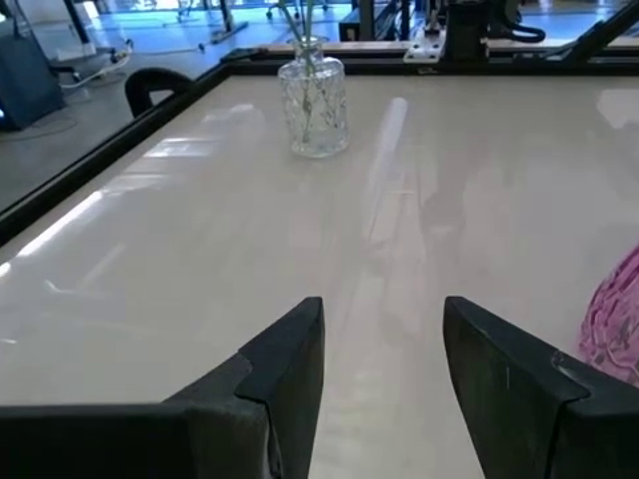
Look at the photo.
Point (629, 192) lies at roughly 13.7 inches from the camera.
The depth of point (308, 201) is 15.4 inches.
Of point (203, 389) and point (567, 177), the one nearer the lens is point (203, 389).
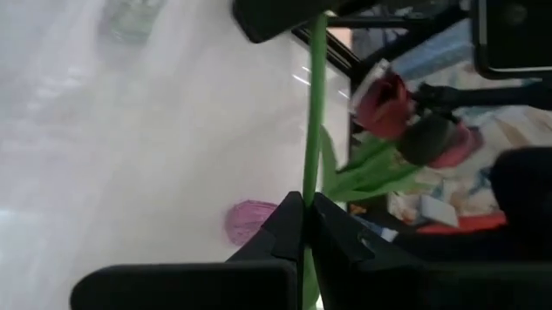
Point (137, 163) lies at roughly 14.9 inches from the camera.
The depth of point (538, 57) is 4.7 inches.
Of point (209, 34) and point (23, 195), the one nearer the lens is point (23, 195).
